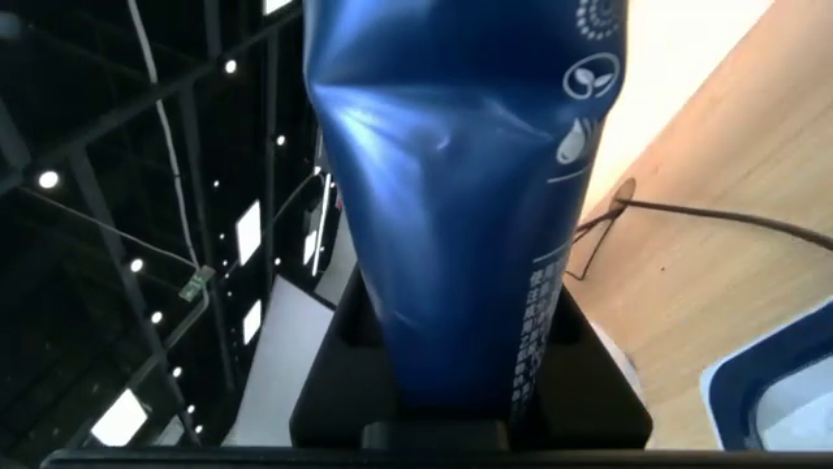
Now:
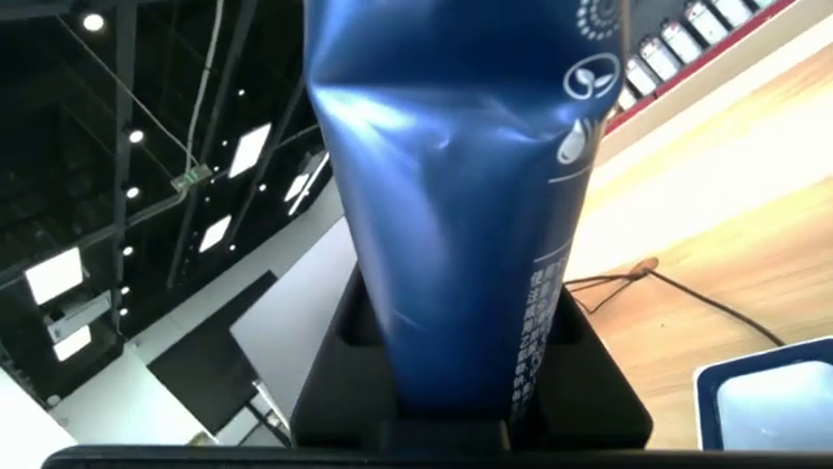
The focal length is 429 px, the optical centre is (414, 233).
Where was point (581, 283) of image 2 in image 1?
hidden
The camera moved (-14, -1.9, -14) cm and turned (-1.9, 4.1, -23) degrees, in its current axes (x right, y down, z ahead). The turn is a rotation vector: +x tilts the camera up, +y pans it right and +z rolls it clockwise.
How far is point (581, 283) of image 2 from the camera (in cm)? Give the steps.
Match in image 1: hidden, so can't triangulate
Estimated depth ~ 70.9 cm
